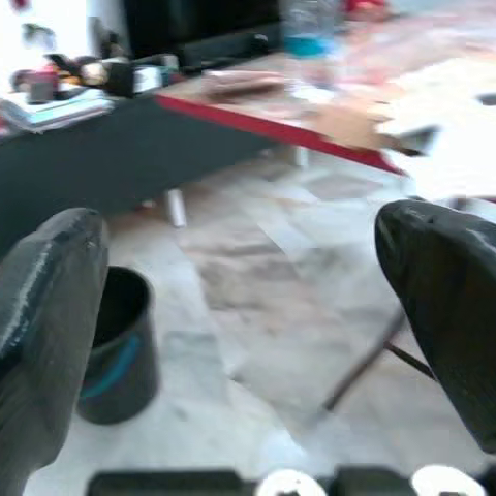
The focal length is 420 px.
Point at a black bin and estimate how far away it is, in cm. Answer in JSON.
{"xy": [122, 377], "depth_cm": 88.9}
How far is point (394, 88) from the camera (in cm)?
40.2
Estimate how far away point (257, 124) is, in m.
0.44
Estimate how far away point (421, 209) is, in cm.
8.5
